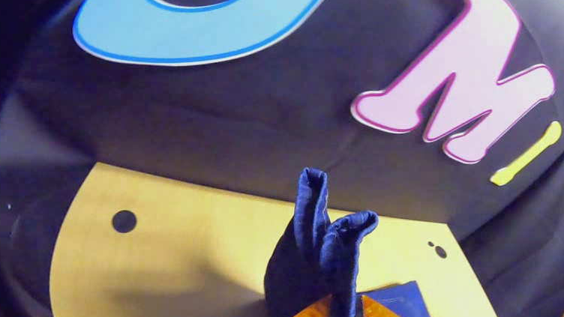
The point at (376, 167) or the point at (213, 76), which one's closer? the point at (213, 76)
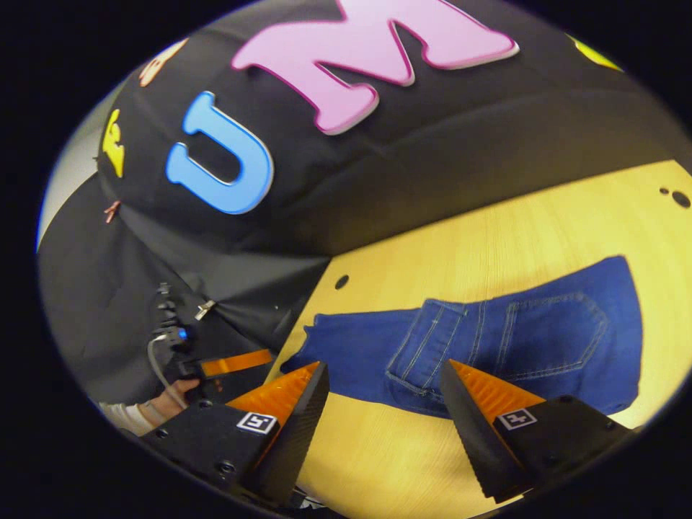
The point at (253, 274) or the point at (367, 123), which one's closer? the point at (367, 123)
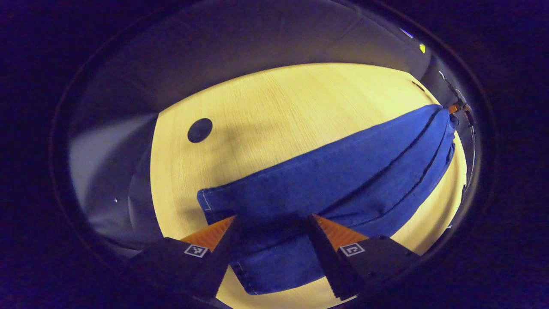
The point at (224, 126) or the point at (288, 71), which one's closer? the point at (224, 126)
